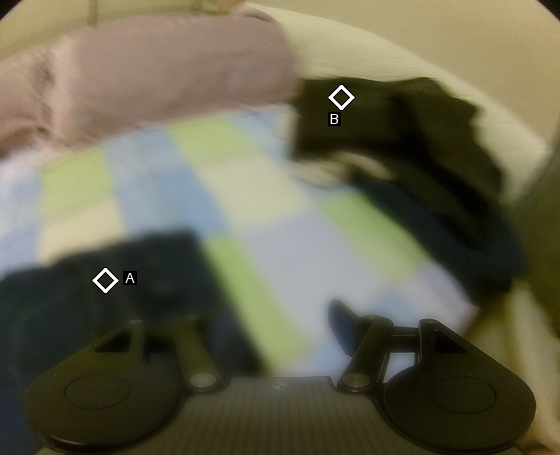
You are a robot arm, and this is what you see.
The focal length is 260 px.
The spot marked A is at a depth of 23.5cm.
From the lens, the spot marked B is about 42.7cm away.
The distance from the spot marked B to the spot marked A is 48.0cm.
